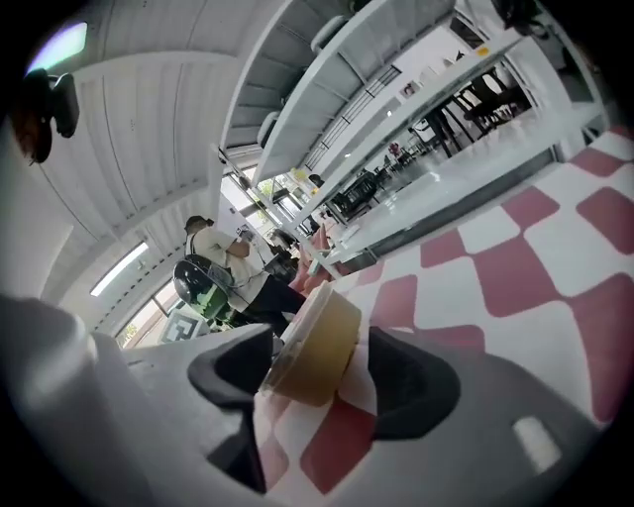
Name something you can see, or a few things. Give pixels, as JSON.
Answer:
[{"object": "container", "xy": [319, 342]}]

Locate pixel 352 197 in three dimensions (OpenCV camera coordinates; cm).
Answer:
(48.3, -78.3, 201.7)

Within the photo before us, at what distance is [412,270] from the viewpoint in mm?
212

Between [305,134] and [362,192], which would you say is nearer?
[305,134]

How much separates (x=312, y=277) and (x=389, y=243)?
869mm

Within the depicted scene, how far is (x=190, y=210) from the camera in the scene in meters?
2.514

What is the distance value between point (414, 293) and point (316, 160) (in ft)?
27.010

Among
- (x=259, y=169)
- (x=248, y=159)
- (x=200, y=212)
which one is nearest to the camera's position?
(x=259, y=169)

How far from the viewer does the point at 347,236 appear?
1103 millimetres

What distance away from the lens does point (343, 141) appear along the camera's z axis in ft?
18.782

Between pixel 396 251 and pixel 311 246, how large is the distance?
92.0 cm

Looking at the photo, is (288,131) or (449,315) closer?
(449,315)

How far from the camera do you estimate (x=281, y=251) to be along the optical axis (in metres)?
4.796

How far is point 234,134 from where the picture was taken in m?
0.911

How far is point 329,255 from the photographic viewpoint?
1.138 meters

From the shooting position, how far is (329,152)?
248.73 inches

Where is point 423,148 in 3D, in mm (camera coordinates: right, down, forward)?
(3904, -3885, 4170)

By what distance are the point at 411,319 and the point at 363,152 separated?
692 millimetres
